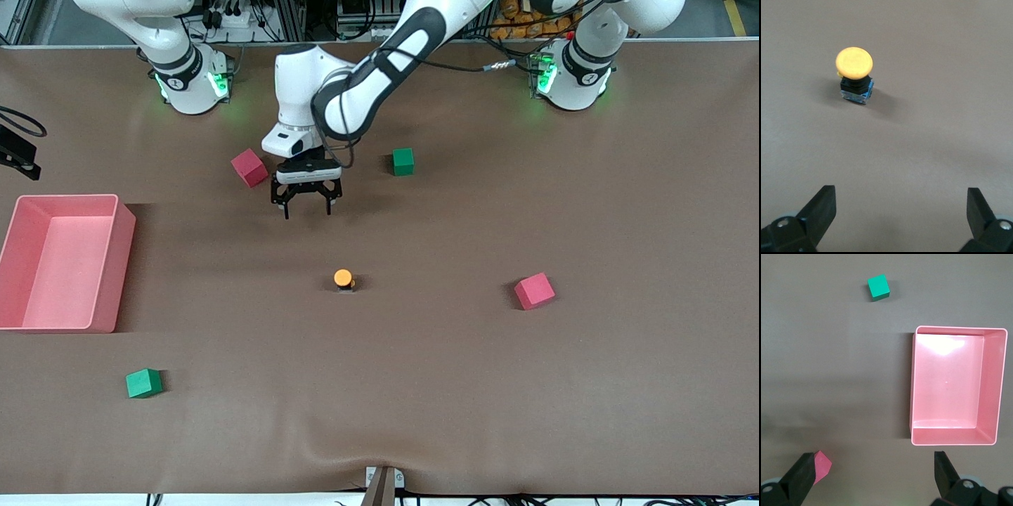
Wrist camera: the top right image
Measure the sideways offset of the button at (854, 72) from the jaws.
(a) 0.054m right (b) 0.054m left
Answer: b
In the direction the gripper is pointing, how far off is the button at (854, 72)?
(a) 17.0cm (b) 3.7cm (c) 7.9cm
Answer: c
